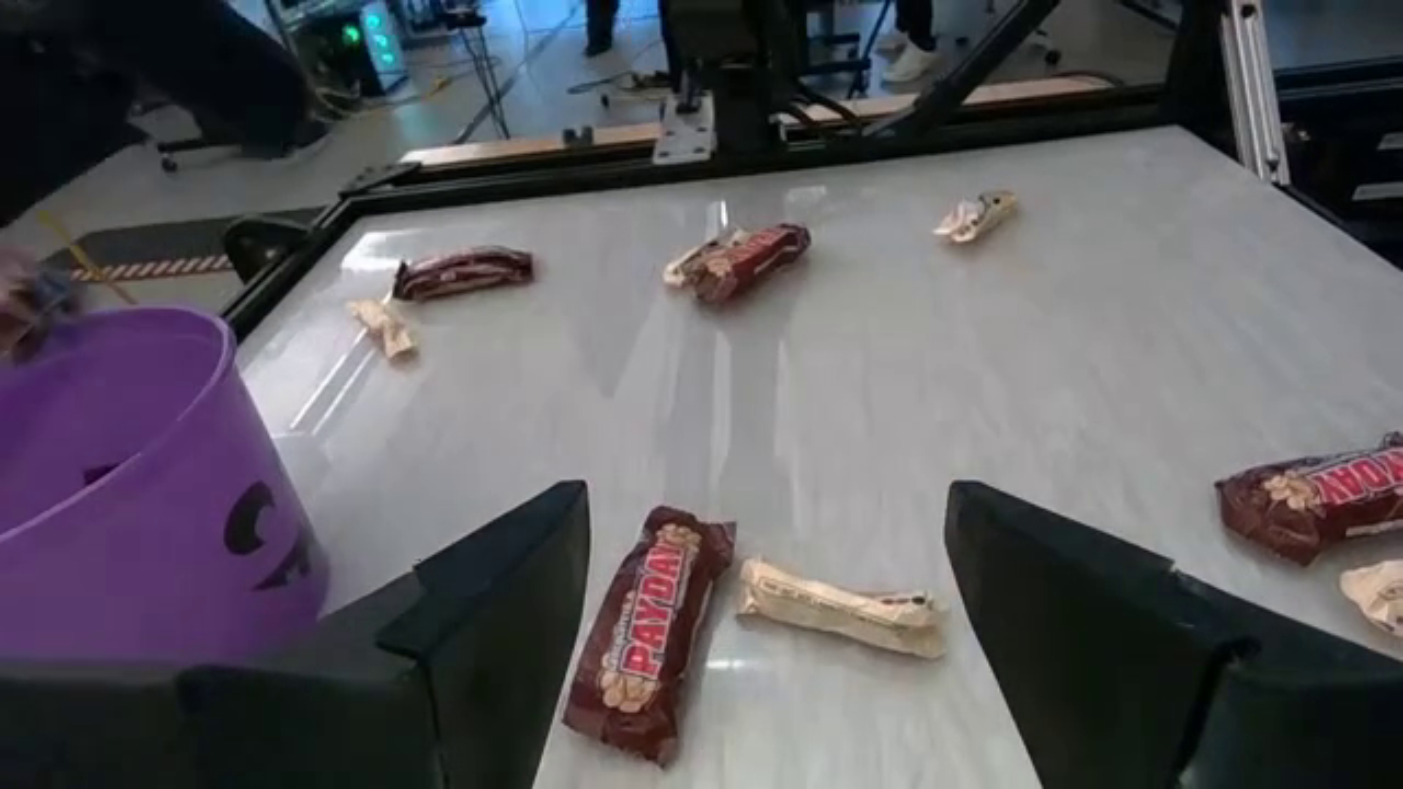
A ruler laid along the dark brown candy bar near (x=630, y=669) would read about 9.1 cm.
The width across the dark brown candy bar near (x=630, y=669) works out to 3.5 cm.
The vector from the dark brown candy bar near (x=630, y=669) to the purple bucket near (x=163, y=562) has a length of 15.4 cm.
